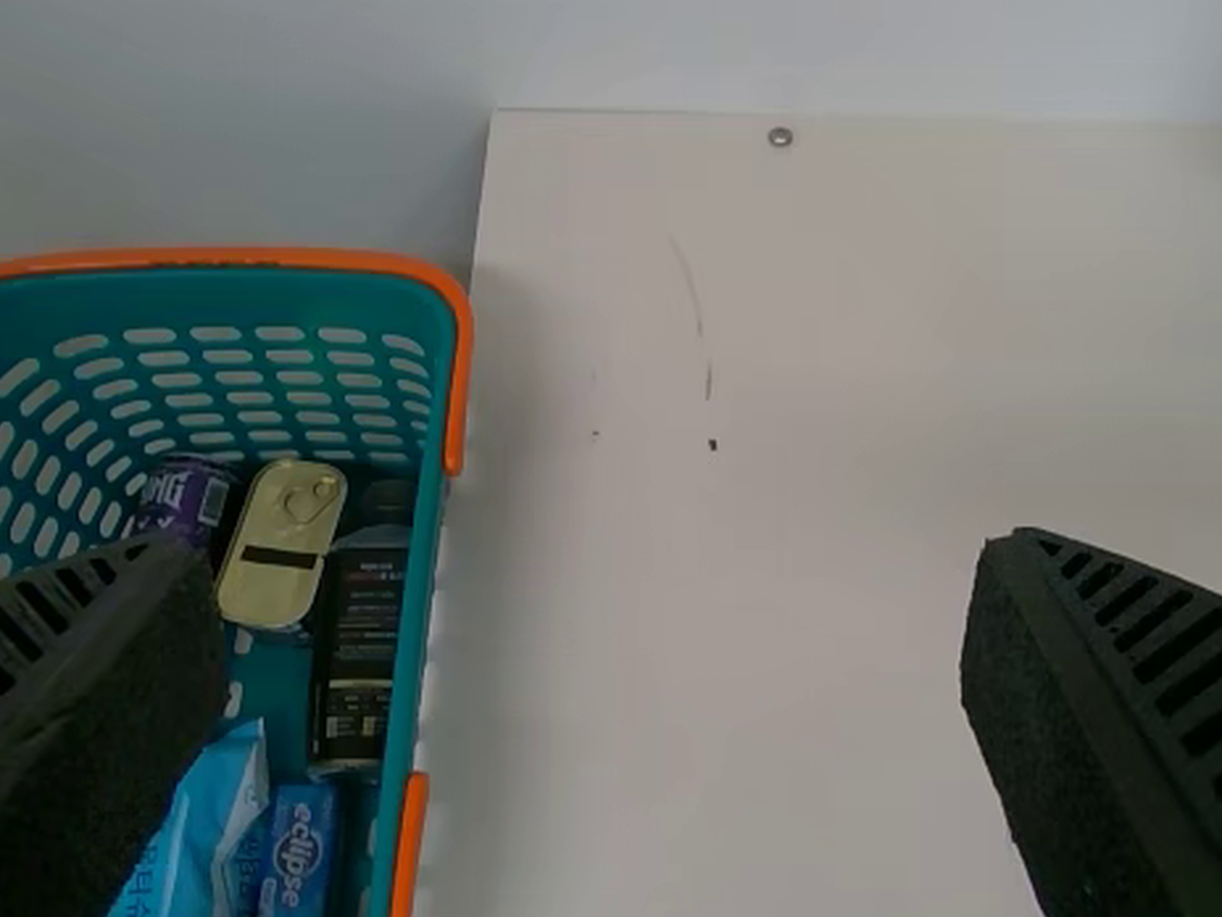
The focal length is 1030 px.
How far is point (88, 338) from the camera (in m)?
0.532
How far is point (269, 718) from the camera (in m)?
0.575
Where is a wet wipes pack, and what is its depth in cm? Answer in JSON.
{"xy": [167, 907], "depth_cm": 48.6}
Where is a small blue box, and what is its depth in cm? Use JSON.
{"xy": [298, 862], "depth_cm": 52.1}
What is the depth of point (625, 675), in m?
0.453
